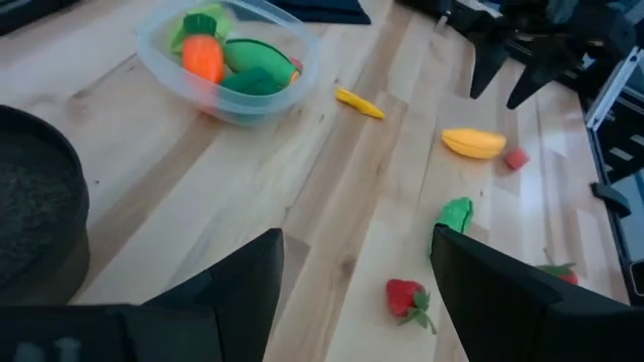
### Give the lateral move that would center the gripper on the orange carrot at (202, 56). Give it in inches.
Left 5 inches

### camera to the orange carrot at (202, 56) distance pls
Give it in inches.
12 inches

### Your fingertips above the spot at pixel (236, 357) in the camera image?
Yes

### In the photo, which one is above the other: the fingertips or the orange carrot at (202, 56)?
The orange carrot at (202, 56)

